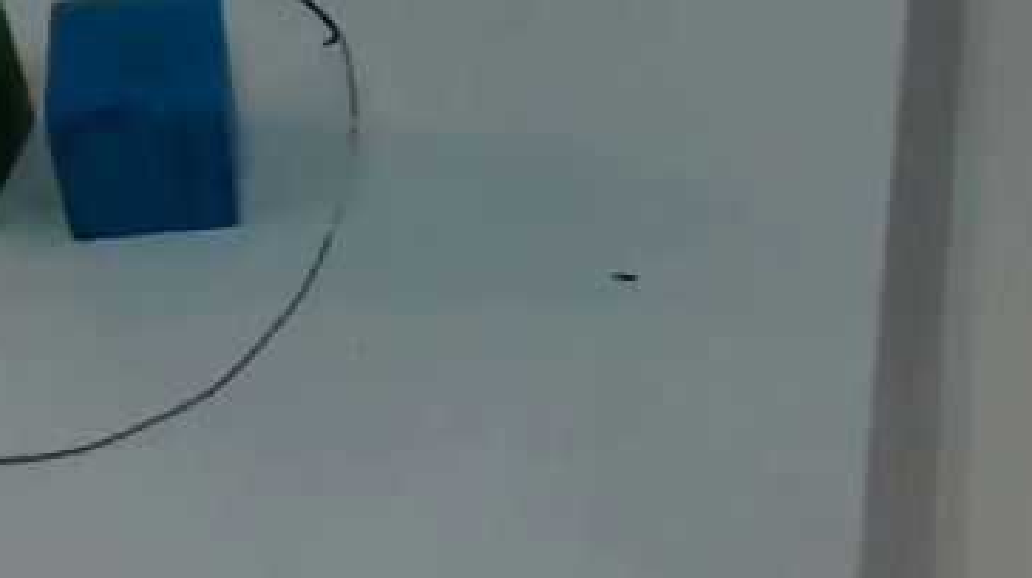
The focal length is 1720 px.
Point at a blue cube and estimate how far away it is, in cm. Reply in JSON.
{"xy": [140, 75], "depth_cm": 47.6}
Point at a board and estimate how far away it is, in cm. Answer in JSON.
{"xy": [562, 449], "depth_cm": 45.3}
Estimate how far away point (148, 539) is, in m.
0.441
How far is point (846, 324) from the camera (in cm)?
47.5
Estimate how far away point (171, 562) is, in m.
0.436
